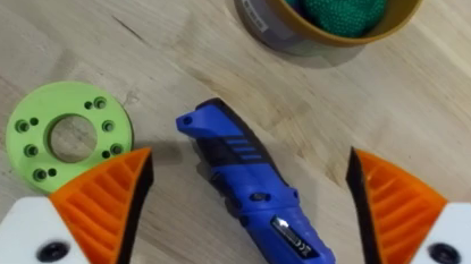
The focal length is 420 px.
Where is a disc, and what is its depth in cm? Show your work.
Pixel: (69, 135)
Opposite edges: (9, 158), (117, 101)
Span in the image = √((117 − 9)² + (158 − 101)²) = 122 px
True span ≈ 8.5 cm
Depth = focal length × true span / span in the image = 420 × 8.5 / 122 = 29.3 cm
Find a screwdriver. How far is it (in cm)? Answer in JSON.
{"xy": [262, 206], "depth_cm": 31.2}
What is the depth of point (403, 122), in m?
0.400
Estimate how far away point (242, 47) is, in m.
0.363
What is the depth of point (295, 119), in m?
0.372
